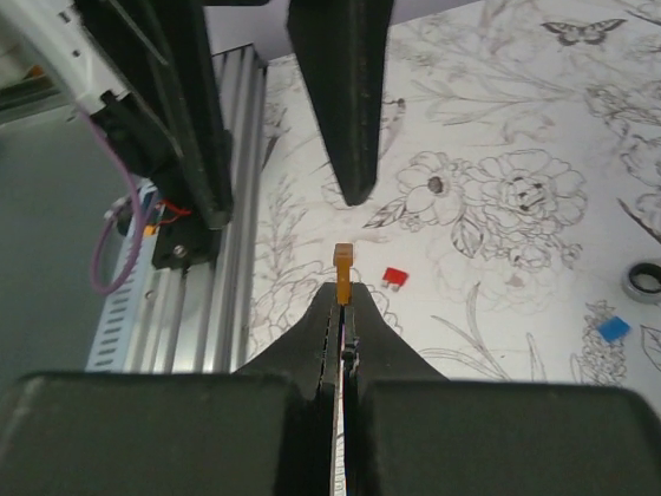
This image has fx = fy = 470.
Which is at less depth: the point at <254, 411> or the point at <11, 119>? The point at <254, 411>
When you look at this picture and think about how far things are from the camera, which would you say is nearer, the point at <648, 219> or the point at <247, 198>? The point at <648, 219>
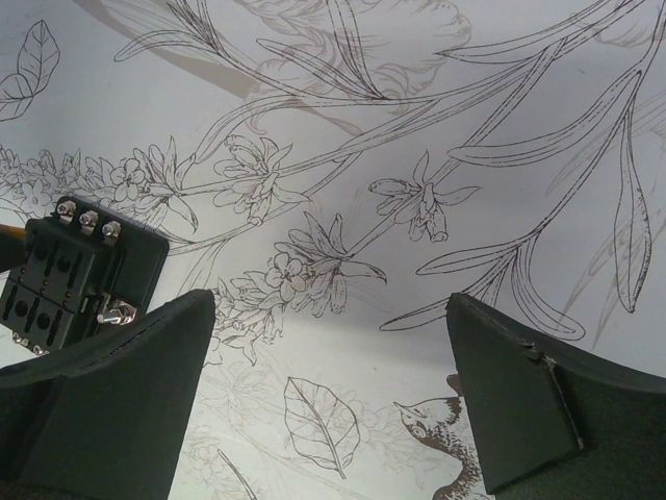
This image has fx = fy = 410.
Which is at less depth: the point at <133, 478> or the point at <633, 69>? The point at <133, 478>
When you look at this picture and think about how far things are from the camera, which would you say is nearer, the point at <425, 410> or the point at <470, 399>? The point at <470, 399>
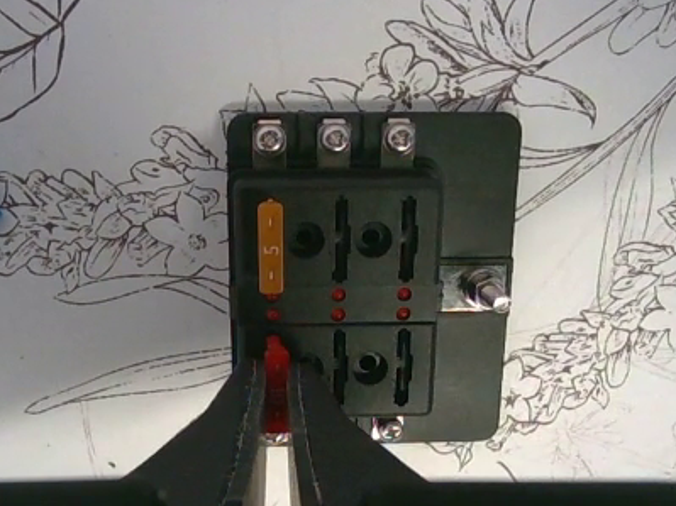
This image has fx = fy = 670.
Which is at less depth: the point at <24, 190> or the point at <288, 481>? The point at <288, 481>
